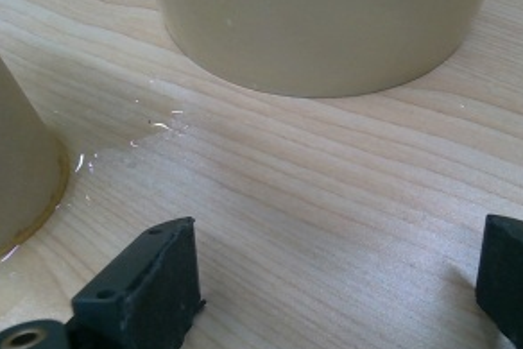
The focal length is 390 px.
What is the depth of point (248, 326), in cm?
10.0
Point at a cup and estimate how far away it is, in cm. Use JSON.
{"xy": [296, 45], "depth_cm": 12.1}
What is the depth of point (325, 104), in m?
0.138
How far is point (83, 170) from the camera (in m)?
0.124
